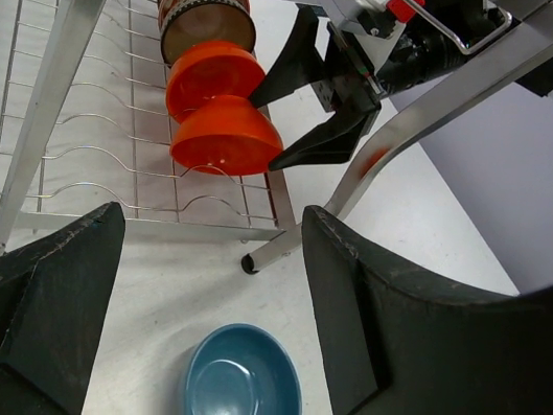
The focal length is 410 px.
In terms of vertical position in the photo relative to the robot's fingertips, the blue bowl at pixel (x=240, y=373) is further down.
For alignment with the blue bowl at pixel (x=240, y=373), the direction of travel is right.
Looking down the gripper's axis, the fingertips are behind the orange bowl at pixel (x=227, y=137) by 0.19 metres.
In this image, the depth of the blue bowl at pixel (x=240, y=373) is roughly 0.39 metres.
